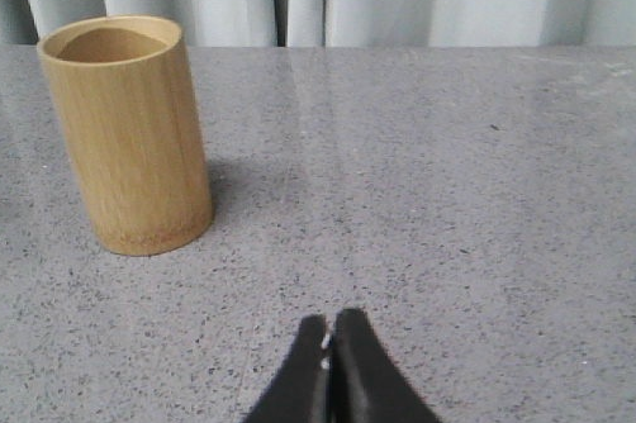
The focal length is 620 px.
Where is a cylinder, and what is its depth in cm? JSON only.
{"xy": [118, 70], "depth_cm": 32.3}
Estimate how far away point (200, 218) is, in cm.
40.4
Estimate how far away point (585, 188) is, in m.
0.45
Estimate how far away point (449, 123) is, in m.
0.54
